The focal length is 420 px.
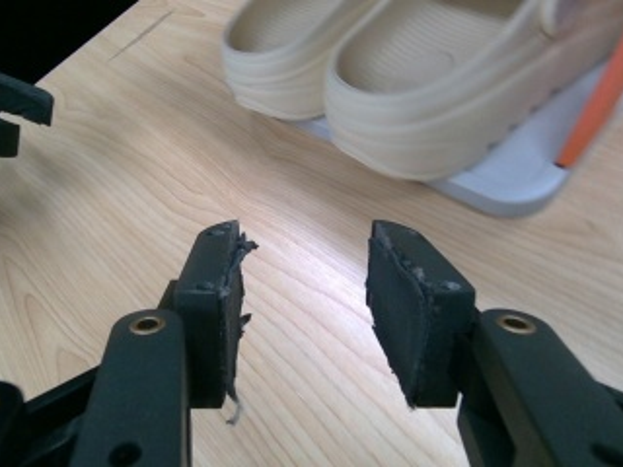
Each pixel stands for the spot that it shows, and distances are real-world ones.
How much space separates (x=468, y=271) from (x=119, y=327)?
172 millimetres

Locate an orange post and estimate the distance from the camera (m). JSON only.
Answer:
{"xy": [614, 82], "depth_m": 0.186}

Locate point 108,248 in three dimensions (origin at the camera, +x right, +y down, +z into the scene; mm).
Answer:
(-137, 10, 272)

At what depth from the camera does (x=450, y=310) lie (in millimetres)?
75

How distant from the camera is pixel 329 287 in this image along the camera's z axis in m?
0.217

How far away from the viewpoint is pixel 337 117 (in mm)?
212

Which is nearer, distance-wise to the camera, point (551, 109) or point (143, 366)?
point (143, 366)

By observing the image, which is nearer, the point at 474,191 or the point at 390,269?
the point at 390,269

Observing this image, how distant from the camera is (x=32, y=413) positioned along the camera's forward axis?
0.184 feet

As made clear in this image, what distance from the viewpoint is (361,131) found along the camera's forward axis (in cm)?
20.2

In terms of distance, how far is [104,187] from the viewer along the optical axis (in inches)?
12.12

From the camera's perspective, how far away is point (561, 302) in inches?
7.38

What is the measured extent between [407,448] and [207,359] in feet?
0.423

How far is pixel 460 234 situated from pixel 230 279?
0.534 feet

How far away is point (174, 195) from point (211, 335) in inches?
8.99

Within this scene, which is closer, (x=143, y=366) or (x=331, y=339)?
(x=143, y=366)

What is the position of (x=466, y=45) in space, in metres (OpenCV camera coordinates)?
(0.080, -0.098, 0.227)

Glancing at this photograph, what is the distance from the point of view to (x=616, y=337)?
176 millimetres
